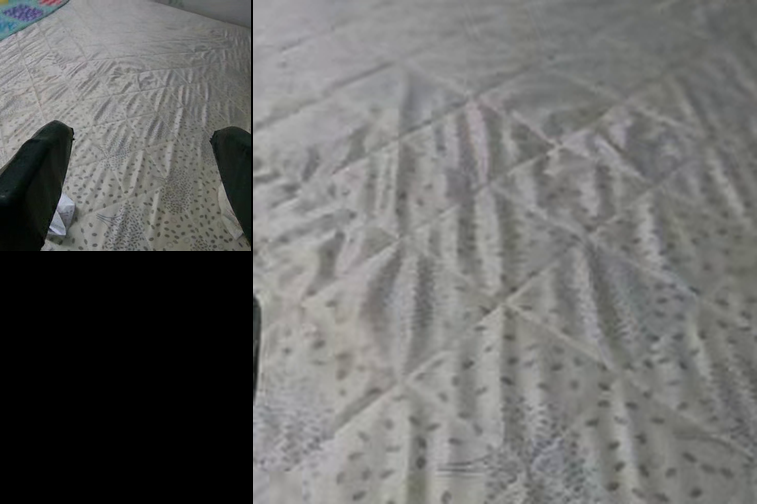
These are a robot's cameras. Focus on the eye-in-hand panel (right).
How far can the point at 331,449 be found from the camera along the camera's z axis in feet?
1.526

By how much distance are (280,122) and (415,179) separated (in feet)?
0.449

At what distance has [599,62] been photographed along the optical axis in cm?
81.6

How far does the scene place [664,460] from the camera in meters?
0.479

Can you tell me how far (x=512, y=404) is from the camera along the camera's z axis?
49.9cm

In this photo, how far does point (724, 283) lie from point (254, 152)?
1.233 feet

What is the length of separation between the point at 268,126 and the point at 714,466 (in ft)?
1.452

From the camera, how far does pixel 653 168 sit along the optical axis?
693 mm

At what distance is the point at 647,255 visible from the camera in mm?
611

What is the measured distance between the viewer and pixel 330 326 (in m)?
0.532

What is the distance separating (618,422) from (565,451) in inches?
1.57

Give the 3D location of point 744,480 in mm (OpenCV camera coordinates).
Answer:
(135, 130, 476)

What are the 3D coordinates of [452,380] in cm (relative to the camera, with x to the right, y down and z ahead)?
(-3.2, 7.9, 50.9)

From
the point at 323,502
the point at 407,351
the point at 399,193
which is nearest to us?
the point at 323,502

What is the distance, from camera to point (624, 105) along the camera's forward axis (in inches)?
29.92

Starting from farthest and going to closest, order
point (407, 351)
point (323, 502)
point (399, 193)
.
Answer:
point (399, 193)
point (407, 351)
point (323, 502)

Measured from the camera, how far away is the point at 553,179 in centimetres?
66.8

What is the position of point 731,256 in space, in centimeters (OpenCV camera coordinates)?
(16.6, 0.5, 62.0)

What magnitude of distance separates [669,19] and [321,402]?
0.600m

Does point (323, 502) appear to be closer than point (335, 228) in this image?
Yes

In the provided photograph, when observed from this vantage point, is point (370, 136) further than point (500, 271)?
Yes
